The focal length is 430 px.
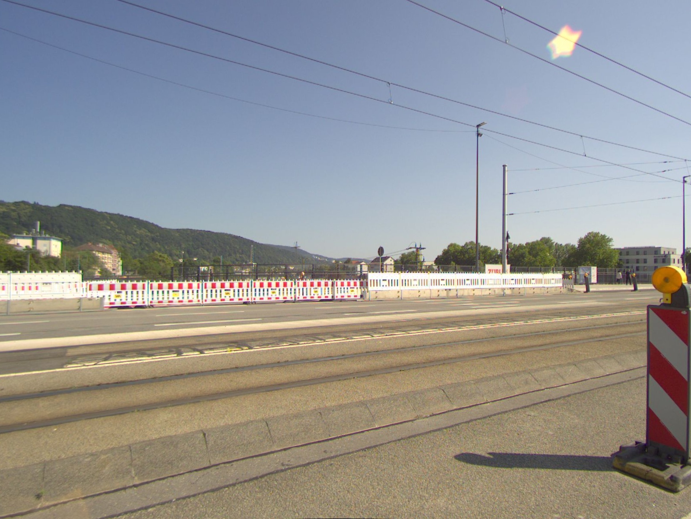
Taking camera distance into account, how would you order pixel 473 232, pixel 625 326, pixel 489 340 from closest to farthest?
1. pixel 489 340
2. pixel 625 326
3. pixel 473 232

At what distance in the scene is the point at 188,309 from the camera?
51.4 feet

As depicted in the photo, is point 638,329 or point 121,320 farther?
point 121,320

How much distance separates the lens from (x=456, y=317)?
11.2 meters

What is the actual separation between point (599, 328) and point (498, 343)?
343 centimetres

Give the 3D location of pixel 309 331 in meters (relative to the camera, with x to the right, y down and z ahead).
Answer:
(-0.74, 1.39, 8.56)

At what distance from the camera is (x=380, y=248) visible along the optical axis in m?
27.2

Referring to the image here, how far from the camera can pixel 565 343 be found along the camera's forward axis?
24.0 ft

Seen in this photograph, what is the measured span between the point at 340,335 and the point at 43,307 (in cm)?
1322

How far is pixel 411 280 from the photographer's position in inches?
957

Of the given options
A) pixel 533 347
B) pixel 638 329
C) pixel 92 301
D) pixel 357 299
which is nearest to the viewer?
pixel 638 329

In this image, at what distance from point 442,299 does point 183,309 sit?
11.9 metres

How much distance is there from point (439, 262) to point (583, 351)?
101 ft

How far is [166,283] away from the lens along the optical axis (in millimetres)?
18116

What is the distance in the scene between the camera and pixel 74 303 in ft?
52.2

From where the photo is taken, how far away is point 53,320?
12.3 m

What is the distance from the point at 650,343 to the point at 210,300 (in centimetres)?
1919

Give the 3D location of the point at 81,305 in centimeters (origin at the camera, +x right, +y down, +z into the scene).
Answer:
(-999, 166, 1604)

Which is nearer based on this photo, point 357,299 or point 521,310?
point 521,310

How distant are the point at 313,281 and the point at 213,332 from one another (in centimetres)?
1311

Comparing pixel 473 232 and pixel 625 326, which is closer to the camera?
pixel 625 326

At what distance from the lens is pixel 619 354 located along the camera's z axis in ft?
21.4

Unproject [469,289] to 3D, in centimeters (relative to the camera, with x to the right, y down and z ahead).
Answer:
(779, 179, 2669)
